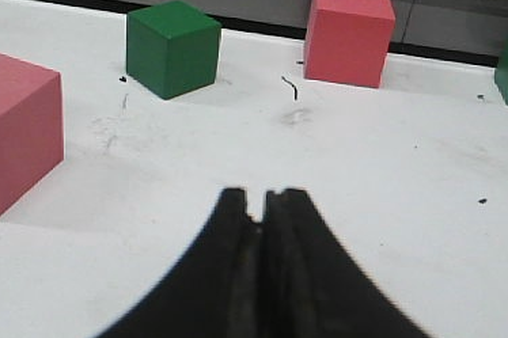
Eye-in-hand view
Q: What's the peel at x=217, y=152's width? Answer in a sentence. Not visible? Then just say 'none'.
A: none
Q: Please work out how wide the dark green cube at x=171, y=49 is. Tell me briefly. Not visible? Then just say 'none'.
A: Somewhere near 6.4cm.
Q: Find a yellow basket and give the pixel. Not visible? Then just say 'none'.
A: none
